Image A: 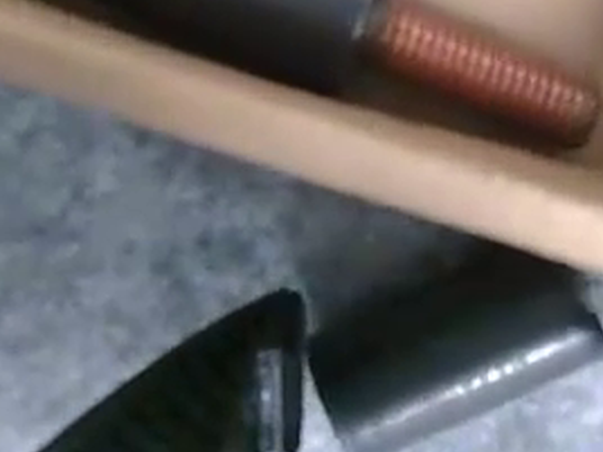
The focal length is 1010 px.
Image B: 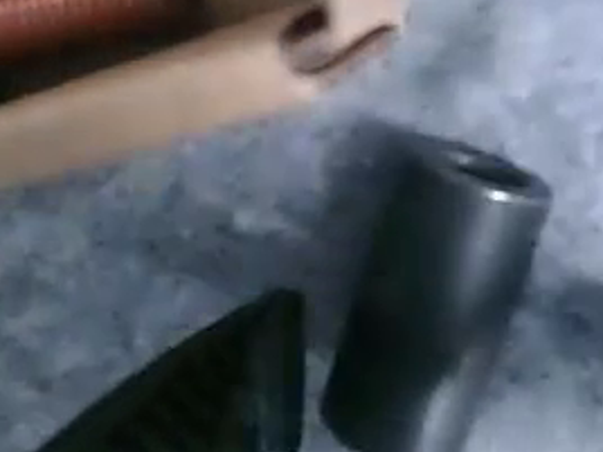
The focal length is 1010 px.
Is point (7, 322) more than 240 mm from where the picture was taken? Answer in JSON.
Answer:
{"estimate": false}
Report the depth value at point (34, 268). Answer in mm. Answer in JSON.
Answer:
{"estimate_mm": 137}
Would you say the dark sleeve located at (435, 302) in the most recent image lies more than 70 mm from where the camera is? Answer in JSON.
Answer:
{"estimate": true}
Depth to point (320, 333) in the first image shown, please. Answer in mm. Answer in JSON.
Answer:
{"estimate_mm": 136}
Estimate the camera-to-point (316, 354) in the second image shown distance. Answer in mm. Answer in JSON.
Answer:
{"estimate_mm": 131}
